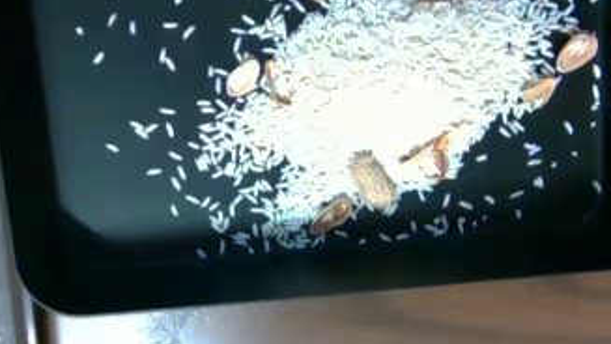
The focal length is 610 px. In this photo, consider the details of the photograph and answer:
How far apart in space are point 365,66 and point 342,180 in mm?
51

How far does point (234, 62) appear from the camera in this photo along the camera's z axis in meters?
0.27

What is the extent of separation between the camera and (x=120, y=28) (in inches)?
10.27

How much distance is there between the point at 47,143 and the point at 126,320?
0.09 m

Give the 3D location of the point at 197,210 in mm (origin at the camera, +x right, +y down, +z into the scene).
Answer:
(-50, 18, 275)

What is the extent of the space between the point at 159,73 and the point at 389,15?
10.4cm

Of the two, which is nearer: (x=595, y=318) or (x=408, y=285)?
(x=408, y=285)

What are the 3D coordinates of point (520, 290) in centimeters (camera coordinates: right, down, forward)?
(10.1, 5.7, 30.5)

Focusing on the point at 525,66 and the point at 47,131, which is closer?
the point at 47,131

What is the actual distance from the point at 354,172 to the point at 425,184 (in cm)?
3.3

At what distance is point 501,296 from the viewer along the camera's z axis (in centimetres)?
30.4

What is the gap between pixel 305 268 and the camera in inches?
10.99

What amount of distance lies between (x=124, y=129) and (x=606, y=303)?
0.800ft

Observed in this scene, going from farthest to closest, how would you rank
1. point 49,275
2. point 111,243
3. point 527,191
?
point 527,191
point 111,243
point 49,275

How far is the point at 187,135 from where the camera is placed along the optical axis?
0.27 metres

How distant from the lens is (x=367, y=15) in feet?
0.90

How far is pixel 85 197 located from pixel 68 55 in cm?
6.4

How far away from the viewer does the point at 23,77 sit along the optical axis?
9.72 inches

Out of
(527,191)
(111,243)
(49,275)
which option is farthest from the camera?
(527,191)

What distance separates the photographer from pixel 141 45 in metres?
0.26

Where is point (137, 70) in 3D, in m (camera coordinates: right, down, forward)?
(-0.075, -0.045, 0.264)

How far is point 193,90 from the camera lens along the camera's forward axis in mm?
268
